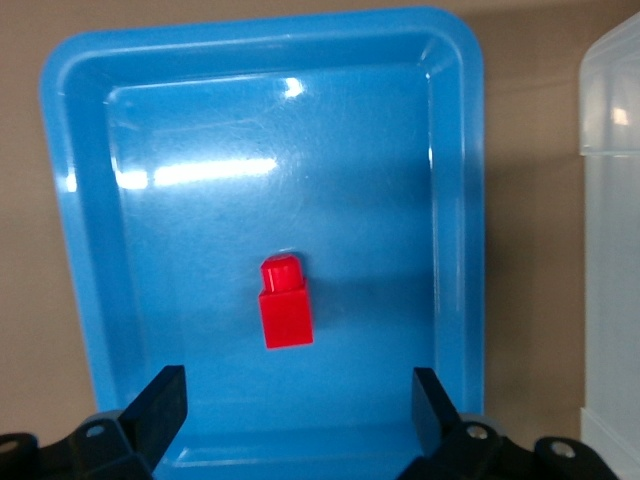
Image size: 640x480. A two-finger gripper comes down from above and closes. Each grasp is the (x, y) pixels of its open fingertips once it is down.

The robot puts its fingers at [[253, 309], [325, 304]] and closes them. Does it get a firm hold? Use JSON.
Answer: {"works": true}

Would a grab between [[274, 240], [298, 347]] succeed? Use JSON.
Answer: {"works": true}

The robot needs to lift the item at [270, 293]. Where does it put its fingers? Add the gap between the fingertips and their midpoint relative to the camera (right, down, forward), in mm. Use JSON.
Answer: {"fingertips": [[249, 300], [325, 289]], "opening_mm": 54, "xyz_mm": [-25, 35, 271]}

